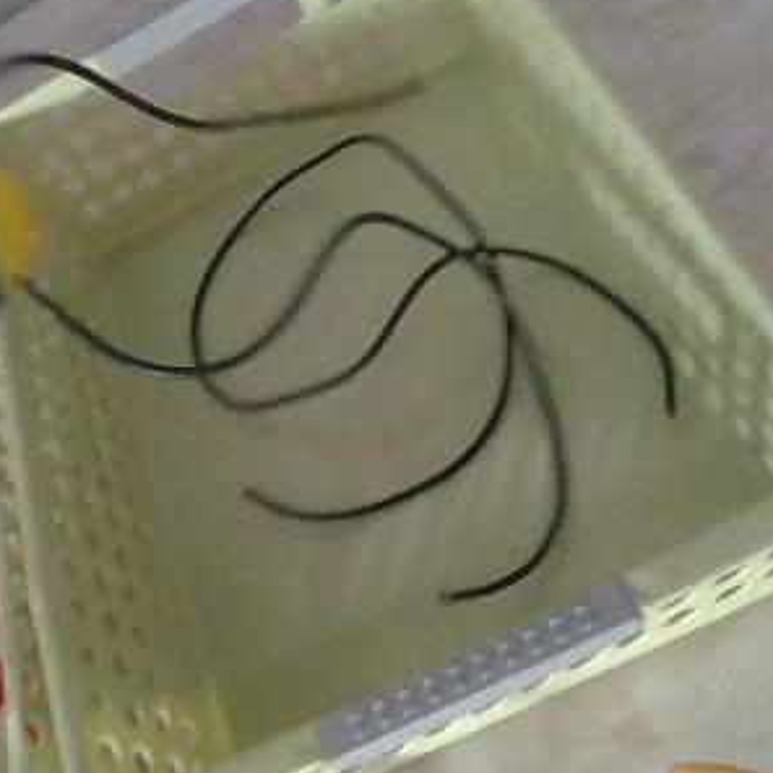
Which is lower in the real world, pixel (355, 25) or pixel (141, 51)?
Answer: Pixel (355, 25).
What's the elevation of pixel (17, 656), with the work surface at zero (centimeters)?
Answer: Roughly 8.0cm.
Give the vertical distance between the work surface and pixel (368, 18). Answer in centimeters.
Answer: Roughly 3.9cm.
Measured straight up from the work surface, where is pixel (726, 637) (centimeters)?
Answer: Roughly 0.0cm.
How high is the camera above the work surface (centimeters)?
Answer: Roughly 30.7cm.
